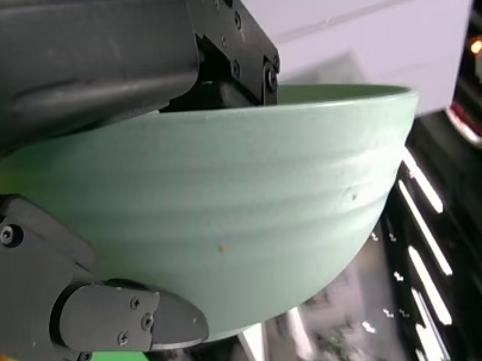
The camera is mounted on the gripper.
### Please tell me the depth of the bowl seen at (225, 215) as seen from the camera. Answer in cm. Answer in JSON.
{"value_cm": 14.7}

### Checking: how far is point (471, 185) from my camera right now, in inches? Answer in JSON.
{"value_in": 201.6}

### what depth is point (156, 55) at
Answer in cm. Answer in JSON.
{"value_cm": 10.9}

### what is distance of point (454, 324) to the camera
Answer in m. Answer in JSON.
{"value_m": 5.322}

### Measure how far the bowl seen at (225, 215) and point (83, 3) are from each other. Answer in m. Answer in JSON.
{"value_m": 0.077}

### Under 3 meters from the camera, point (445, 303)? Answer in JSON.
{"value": false}

